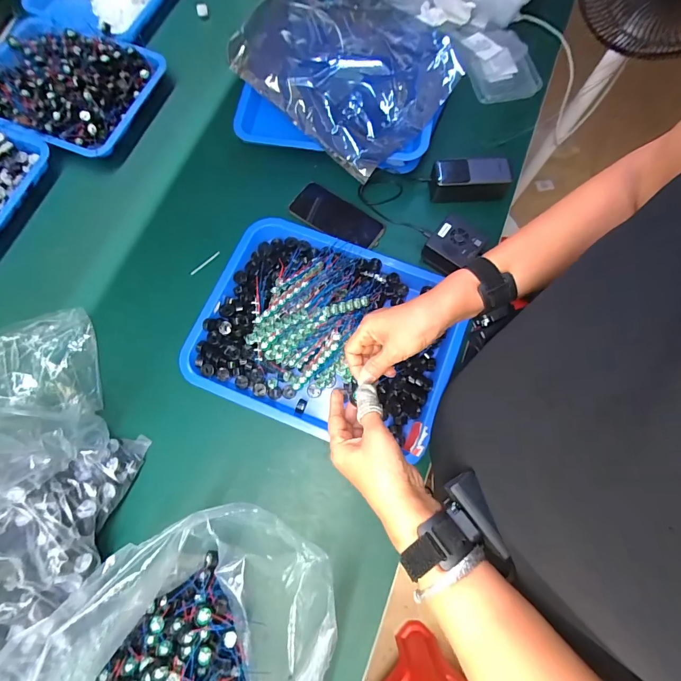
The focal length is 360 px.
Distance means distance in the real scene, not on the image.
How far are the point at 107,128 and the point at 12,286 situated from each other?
0.333 metres

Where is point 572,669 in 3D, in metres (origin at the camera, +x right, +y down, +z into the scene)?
(0.144, 0.205, 0.227)

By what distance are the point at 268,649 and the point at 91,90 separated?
907 millimetres

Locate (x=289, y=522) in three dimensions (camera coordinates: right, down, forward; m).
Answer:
(-0.070, 0.253, 0.504)

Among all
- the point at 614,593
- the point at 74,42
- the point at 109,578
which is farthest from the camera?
the point at 74,42

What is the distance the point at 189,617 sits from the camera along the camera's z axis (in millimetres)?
427

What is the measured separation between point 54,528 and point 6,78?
78.6 centimetres

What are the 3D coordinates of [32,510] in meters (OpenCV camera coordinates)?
(-0.362, 0.200, 0.428)

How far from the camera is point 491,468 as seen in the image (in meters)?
0.296

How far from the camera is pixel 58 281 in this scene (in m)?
0.714

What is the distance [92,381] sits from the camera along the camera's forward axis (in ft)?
1.841

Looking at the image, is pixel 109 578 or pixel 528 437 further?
pixel 109 578

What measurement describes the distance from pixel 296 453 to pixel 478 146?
2.127 ft

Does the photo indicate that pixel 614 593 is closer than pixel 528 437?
Yes

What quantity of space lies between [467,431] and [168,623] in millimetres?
419

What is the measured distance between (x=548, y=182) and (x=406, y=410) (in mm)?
1381

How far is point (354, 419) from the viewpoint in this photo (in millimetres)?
412

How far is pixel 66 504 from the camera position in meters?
0.441

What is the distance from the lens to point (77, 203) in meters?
0.688

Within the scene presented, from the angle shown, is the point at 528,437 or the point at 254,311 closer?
the point at 528,437

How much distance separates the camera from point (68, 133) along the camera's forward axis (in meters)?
0.644

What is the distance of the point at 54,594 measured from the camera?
0.413 meters

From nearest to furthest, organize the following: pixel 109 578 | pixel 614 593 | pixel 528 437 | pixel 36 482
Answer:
pixel 614 593 < pixel 528 437 < pixel 109 578 < pixel 36 482
